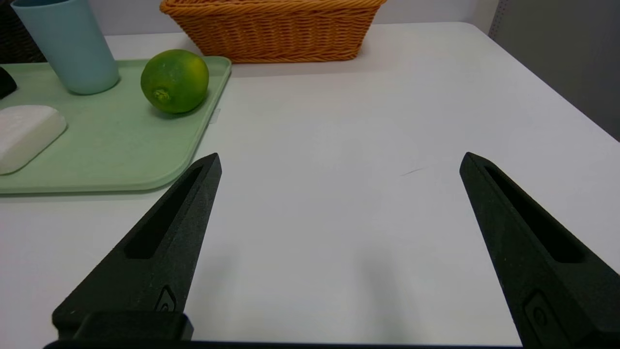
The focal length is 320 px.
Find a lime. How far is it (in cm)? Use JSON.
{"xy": [175, 73], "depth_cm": 31.7}
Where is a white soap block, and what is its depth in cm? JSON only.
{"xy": [33, 124], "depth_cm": 30.0}
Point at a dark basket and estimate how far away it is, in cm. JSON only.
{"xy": [20, 51], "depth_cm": 45.7}
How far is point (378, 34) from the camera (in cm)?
52.8
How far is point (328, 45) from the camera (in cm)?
43.3
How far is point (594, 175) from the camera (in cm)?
26.2
